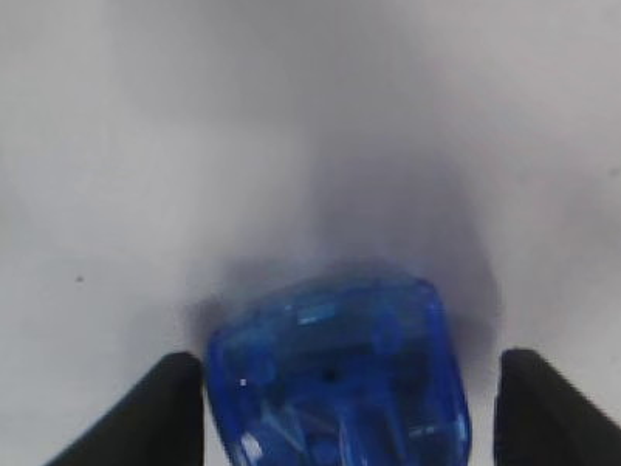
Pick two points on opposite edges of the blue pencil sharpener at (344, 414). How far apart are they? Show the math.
True size ≈ 3.5 cm
Endpoints: (225, 444), (461, 385)
Size in pixels = √((461 − 225)² + (444 − 385)²) = 243 px
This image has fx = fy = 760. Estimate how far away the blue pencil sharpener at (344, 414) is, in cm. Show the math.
Distance from the camera = focal length × true size / size in pixels = 760 × 3.5 / 243 = 10.9 cm
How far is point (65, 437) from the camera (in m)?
0.13
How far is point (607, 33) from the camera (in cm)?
10.6
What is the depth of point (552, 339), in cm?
12.6
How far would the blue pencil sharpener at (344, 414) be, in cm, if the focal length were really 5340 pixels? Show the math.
Distance from the camera = focal length × true size / size in pixels = 5340 × 3.5 / 243 = 76.9 cm
